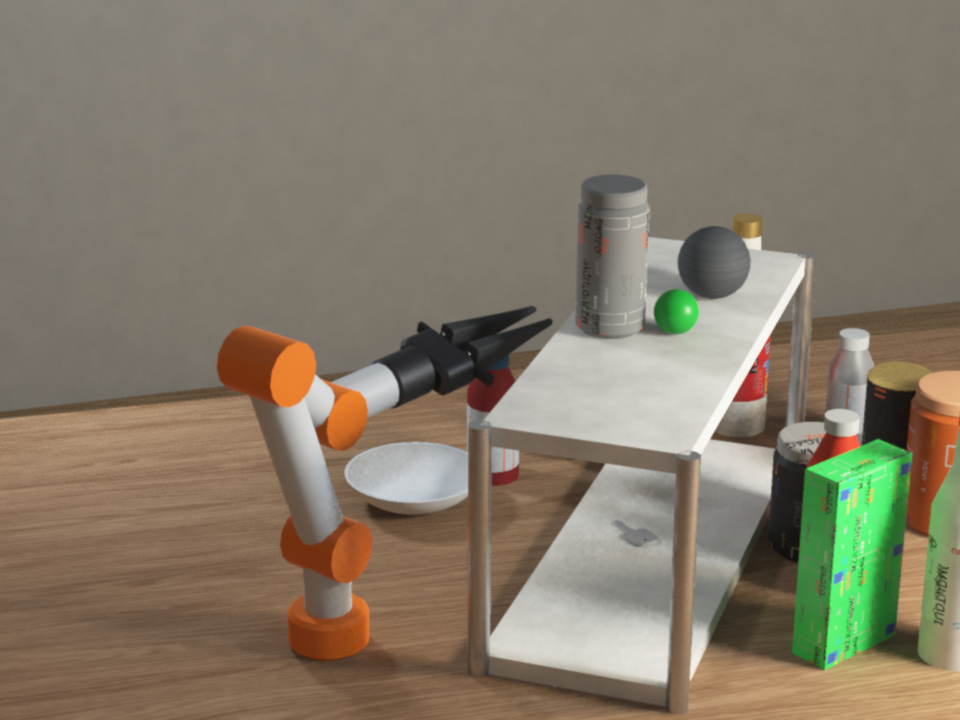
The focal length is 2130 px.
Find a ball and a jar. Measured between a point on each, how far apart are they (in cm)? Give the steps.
Ball: pixel (676, 311), depth: about 185.1 cm
Jar: pixel (612, 256), depth: about 182.8 cm
Offset in the image plane: about 7.4 cm
Depth offset = 185.1 - 182.8 = 2.3 cm
Distance = sqrt(offset in the image plane^2 + depth offset^2) = sqrt(7.4^2 + 2.3^2) = 7.7 cm
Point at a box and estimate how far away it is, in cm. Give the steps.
Location: (851, 552)
Edges: (840, 661), (860, 447)
Size in the image = sqrt((860 - 840)^2 + (661 - 447)^2) = 215 px
True size: about 18.3 cm
Distance = focal length * true size / size in the image = 2130 * 18.3 / 215 = 181.3 cm
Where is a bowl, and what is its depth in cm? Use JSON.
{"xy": [410, 477], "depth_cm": 211.5}
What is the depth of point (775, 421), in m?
2.26
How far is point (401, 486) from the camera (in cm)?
209.9
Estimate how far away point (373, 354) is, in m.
4.57
